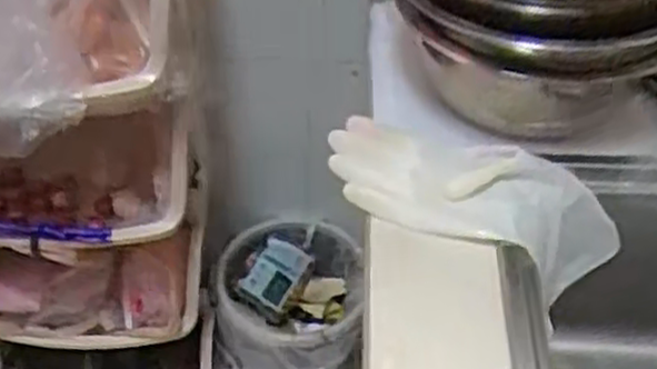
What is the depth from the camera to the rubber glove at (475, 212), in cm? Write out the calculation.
Opposite edges: (346, 121), (605, 263)
Real span across the line of sight ~ 25.8 cm
Apparent span = sqrt((605 - 346)**2 + (263 - 121)**2) = 295 px
Focal length ~ 830 px
Distance = focal length * real span / apparent span = 830 * 25.8 / 295 = 72.6 cm
